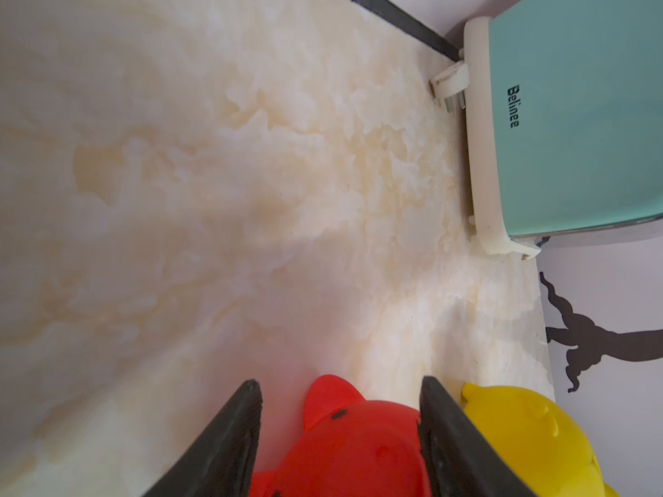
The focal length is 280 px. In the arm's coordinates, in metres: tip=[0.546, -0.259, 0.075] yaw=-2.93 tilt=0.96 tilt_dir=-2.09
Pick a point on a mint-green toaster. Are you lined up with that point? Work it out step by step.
Mint-green toaster: at (594, 83)
Spot straight below the gripper: (258, 365)
Gap right in the picture ~ 0.262 m
Gap up in the picture ~ 0.212 m
Picture right, in the arm's axes = (cos(yaw), sin(yaw)) = (cos(-2.93), sin(-2.93)) = (-0.978, -0.210)
Picture up, in the arm's axes = (-sin(yaw), cos(yaw)) = (0.210, -0.978)
Move = gap right * picture right + gap up * picture up = 0.262 * (-0.978, -0.210) + 0.212 * (0.210, -0.978) = (-0.212, -0.262) m
Goal = tip + move = (0.546, -0.259) + (-0.212, -0.262) = (0.334, -0.521) m
Length of the move = sqrt((-0.212)**2 + (-0.262)**2) = 0.337 m
Lined up (within 0.02 m)? 0.337 >= 0.02, so no
